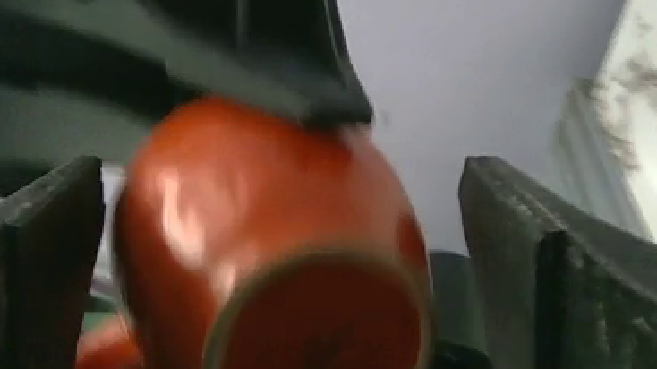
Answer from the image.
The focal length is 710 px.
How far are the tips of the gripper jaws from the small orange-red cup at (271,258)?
I estimate 0.039 m.

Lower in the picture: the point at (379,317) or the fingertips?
The point at (379,317) is lower in the picture.

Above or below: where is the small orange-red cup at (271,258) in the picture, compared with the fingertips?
In the picture, the small orange-red cup at (271,258) is below the fingertips.

